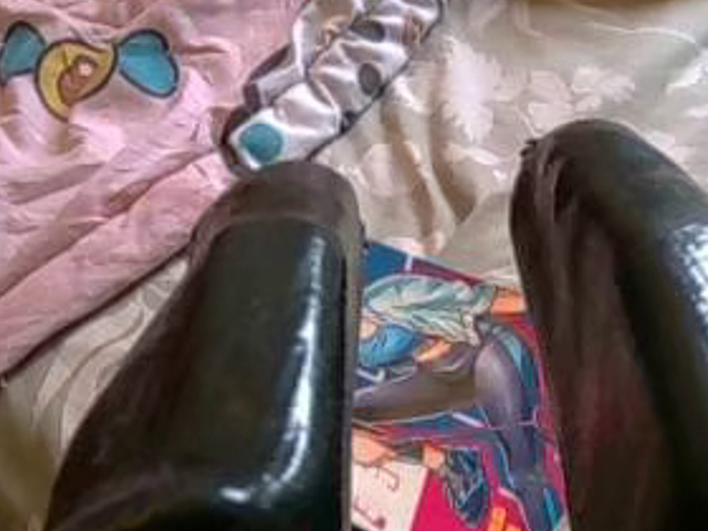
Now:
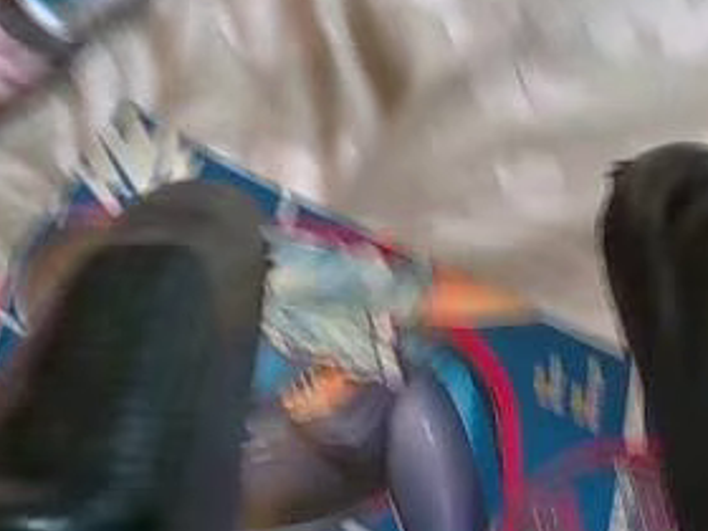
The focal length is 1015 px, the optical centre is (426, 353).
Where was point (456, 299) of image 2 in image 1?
[509, 304]
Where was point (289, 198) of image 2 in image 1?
[411, 256]
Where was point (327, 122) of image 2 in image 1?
[425, 225]
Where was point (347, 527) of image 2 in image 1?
[452, 412]
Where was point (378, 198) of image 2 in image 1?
[459, 257]
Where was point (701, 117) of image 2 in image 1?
hidden
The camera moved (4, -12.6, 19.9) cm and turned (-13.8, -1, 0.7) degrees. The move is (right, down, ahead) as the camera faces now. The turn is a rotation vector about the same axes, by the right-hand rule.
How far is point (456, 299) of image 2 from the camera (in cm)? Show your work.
Same point in image 1: (509, 304)
Lens distortion: small
Corrected for the turn = (509, 304) rotated by (13.8, 1, -0.7) degrees = (529, 50)
Parallax in y = 50 - 299 = -249 px
Pixels from centre = 50 - 353 = -303 px
Depth = (focal length * move down - pixels from centre * move ahead) / parallax = (1015 * (-12.6) - (-303) * 19.9) / (-249) = (-12789 - (-6029.7)) / (-249) = -6759.3 / (-249) = 27.1 cm
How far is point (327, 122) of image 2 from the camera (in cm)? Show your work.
Same point in image 1: (425, 225)
Lens distortion: small
Corrected for the turn = (425, 225) rotated by (13.8, 1, -0.7) degrees = (440, -36)
Parallax in y = -36 - 122 = -158 px
Pixels from centre = -36 - 353 = -389 px
Depth = (focal length * move down - pixels from centre * move ahead) / parallax = (1015 * (-12.6) - (-389) * 19.9) / (-158) = (-12789 - (-7741.1)) / (-158) = -5047.9 / (-158) = 31.9 cm
